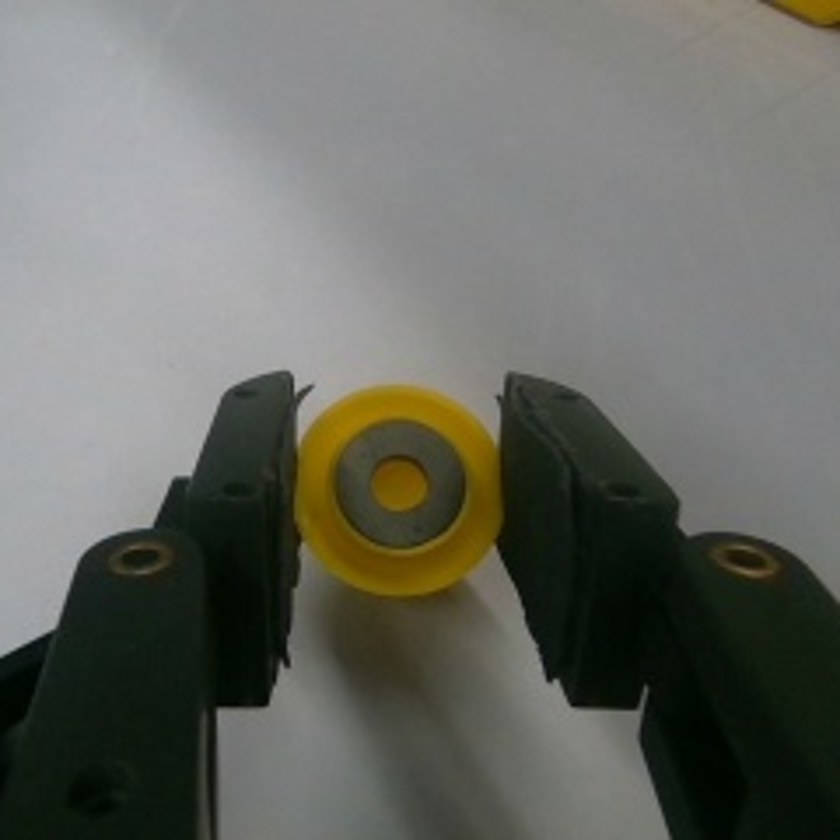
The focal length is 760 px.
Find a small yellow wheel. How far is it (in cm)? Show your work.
Pixel: (397, 509)
Opposite edges: (399, 386), (399, 593)
Span in pixels = 593 - 386 = 207 px
True span ≈ 2.5 cm
Distance = focal length × true span / span in pixels = 760 × 2.5 / 207 = 9.2 cm
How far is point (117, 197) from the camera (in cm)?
17.1
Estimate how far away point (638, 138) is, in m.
0.175
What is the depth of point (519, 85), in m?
0.187
